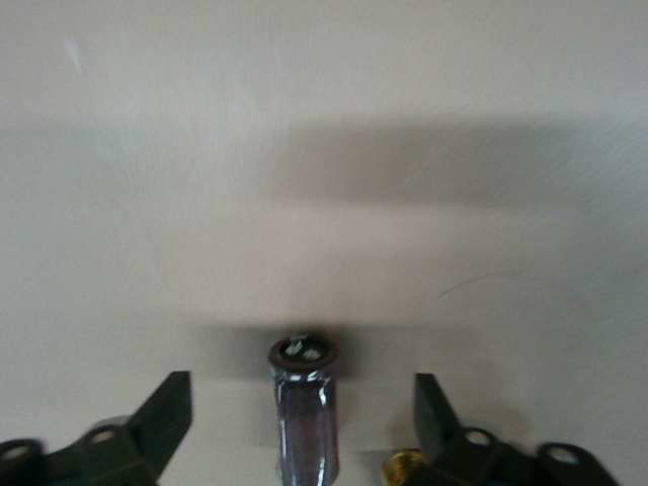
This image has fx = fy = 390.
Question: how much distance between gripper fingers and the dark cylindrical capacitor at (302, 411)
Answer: 0.007 m

